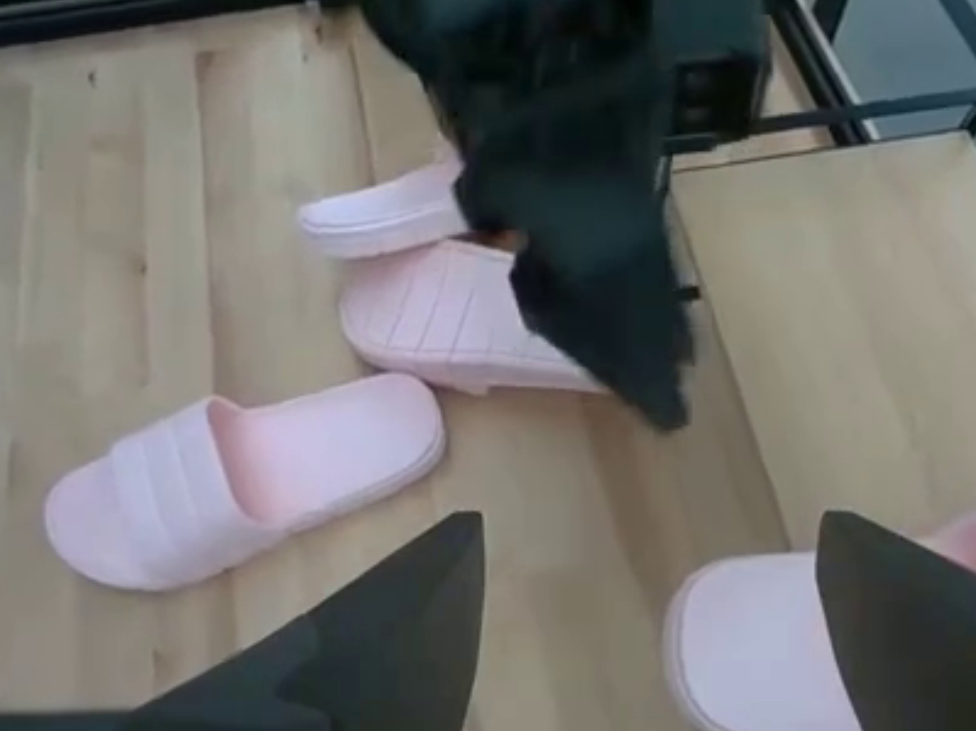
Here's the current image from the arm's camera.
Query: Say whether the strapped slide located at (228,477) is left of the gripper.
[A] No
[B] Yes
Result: B
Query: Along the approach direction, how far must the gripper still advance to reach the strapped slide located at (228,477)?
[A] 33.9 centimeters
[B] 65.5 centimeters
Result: A
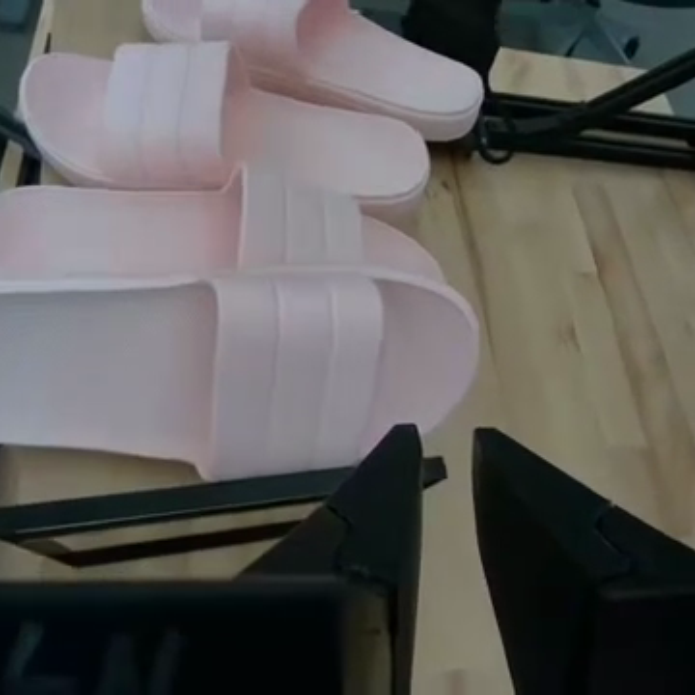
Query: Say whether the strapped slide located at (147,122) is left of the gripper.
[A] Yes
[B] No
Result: A
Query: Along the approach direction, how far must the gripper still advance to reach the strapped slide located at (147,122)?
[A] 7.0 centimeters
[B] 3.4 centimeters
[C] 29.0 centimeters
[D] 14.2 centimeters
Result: C
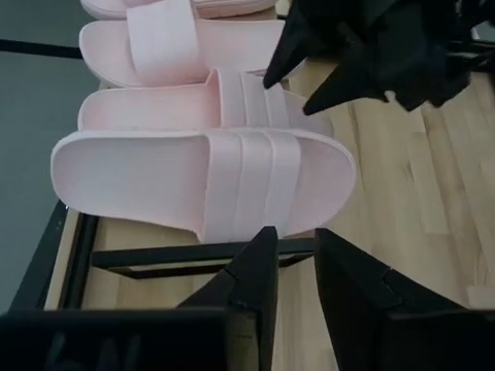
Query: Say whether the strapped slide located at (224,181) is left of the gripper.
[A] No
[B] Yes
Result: B
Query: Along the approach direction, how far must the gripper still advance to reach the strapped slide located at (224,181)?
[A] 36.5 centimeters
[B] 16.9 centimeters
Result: B
